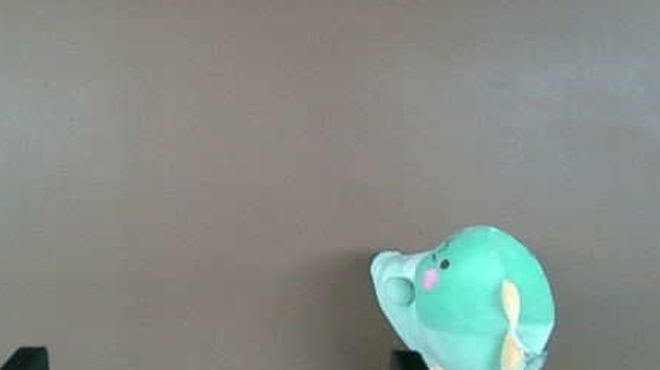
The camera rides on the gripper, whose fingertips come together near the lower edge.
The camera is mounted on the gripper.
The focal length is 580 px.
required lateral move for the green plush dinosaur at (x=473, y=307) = right
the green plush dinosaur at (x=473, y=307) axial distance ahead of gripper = 25.2 centimetres
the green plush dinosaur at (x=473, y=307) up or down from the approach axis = down
